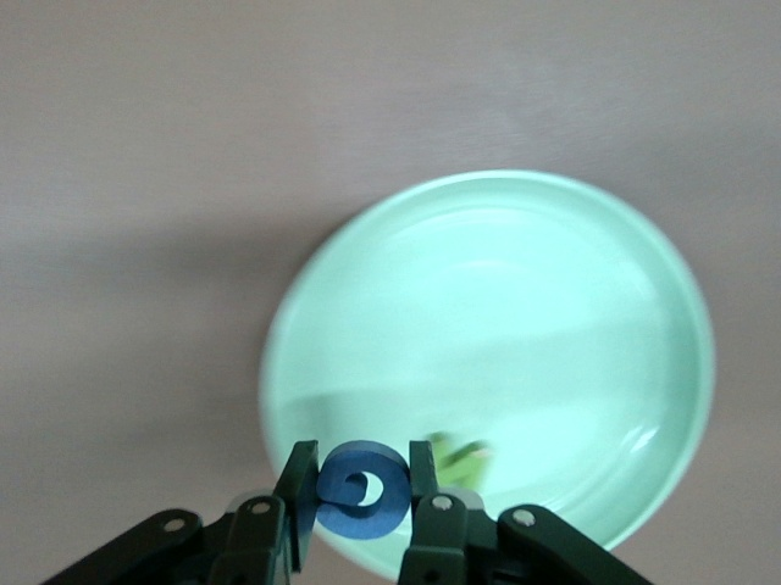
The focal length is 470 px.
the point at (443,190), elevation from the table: 0.7in
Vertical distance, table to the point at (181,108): 0.0in
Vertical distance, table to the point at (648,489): 0.8in
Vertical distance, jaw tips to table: 2.7in
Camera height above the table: 8.5in
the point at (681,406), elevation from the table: 0.8in
